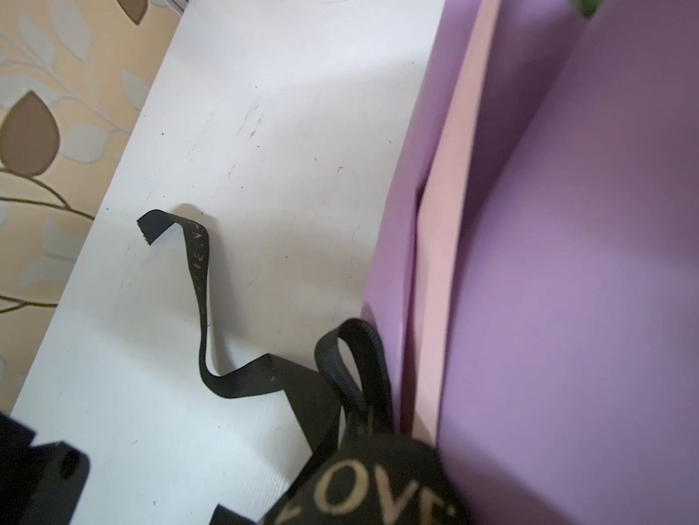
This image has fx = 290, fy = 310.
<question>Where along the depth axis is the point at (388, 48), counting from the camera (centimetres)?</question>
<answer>22.3cm</answer>
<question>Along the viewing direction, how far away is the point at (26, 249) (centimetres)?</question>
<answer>46.8cm</answer>
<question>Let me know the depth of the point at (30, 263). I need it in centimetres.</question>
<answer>47.4cm</answer>
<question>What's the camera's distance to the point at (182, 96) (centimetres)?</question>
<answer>41.6cm</answer>
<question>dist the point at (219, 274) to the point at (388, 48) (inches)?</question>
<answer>8.7in</answer>
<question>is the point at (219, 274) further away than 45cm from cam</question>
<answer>no</answer>
